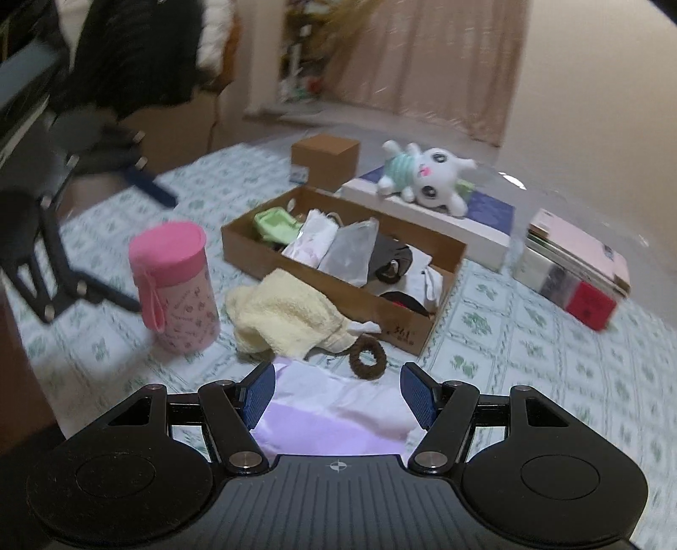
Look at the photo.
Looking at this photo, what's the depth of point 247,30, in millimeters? 1303 millimeters
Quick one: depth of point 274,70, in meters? 1.640 meters
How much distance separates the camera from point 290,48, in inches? 62.2 inches
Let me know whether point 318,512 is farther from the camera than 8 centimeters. no
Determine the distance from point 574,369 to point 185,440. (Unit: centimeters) 51.6 centimeters
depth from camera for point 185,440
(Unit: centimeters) 25.4 centimeters
